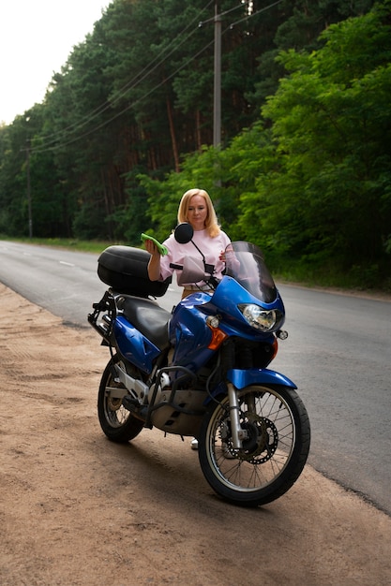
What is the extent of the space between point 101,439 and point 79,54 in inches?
2339

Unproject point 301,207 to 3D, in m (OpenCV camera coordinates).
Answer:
(2.82, -2.28, 18.50)

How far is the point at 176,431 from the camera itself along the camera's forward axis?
13.9 ft

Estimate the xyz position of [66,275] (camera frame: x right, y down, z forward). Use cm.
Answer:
(-372, -50, 2000)

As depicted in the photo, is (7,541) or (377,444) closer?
(7,541)

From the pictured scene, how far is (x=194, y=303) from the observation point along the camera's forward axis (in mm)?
4121

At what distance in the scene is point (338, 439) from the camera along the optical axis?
523 cm

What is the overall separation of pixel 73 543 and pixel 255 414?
1.21 metres

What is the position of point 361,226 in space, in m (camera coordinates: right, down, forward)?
(4.44, -1.79, 18.58)

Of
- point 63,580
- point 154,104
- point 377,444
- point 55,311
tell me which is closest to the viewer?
point 63,580

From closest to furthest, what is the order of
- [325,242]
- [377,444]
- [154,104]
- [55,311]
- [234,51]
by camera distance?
[377,444], [55,311], [325,242], [234,51], [154,104]

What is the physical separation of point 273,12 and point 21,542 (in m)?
40.4

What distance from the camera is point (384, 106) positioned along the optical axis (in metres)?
16.3

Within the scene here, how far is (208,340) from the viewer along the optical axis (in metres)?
3.95

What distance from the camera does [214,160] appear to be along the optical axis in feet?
82.6

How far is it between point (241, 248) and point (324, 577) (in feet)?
6.14

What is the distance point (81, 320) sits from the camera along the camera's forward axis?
11.2 m

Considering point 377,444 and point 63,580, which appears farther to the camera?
point 377,444

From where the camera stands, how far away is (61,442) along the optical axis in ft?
16.0

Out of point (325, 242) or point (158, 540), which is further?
point (325, 242)

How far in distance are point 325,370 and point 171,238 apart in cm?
357

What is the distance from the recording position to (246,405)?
156 inches

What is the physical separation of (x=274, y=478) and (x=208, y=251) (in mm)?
1624
